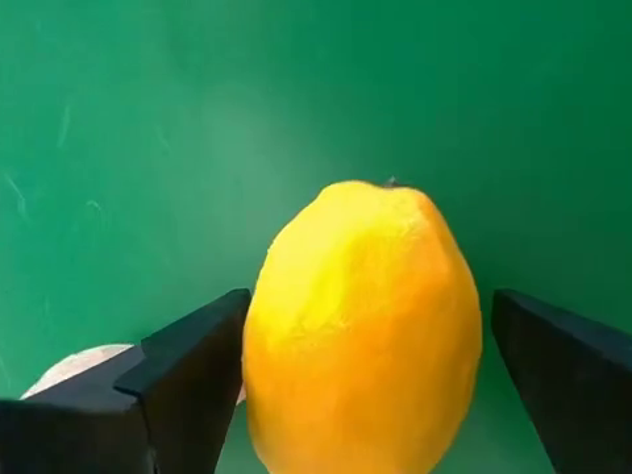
Pixel x=456, y=74 is how far from the camera? A rough figure will do. about 127 millimeters
i need the depth for pixel x=198, y=448
A rough figure will do. about 77 millimeters
Is pixel x=408, y=273 or pixel x=78, y=152 the nearer one? pixel x=408, y=273
Does pixel x=437, y=283 appear closer to the camera than pixel x=34, y=148 in this picture? yes
